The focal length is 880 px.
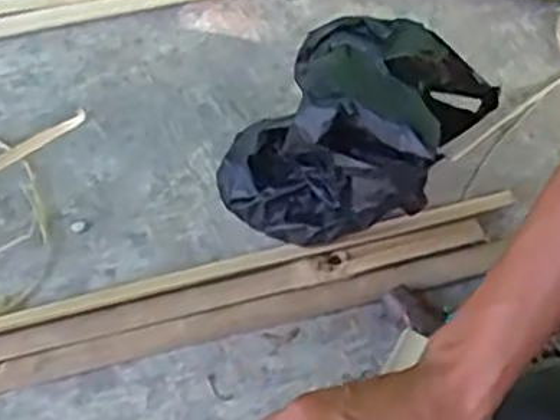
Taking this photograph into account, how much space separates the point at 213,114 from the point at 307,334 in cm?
22.5

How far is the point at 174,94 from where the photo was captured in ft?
2.549

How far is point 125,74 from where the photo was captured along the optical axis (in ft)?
2.596

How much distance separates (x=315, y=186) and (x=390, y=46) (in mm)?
117

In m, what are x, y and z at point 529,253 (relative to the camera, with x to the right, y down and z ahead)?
(0.141, 0.025, 0.492)

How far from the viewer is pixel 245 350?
0.634 m

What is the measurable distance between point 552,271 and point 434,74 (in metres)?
0.239

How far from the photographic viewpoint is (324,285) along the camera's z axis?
2.116 feet

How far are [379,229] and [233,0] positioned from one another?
301 millimetres

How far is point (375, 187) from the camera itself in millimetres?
582

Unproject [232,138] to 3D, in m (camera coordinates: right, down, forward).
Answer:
(-0.039, -0.060, 0.741)

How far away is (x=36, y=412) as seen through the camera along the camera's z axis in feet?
2.032

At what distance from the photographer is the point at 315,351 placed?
631 mm

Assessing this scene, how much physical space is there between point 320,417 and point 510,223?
10.33 inches

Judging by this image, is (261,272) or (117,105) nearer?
(261,272)

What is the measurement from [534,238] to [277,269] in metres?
0.220

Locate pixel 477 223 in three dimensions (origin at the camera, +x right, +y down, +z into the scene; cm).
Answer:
(15.0, 1.0, 66.5)

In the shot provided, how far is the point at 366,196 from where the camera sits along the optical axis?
595 mm

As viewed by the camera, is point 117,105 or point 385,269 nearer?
point 385,269

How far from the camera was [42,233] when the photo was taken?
698 mm
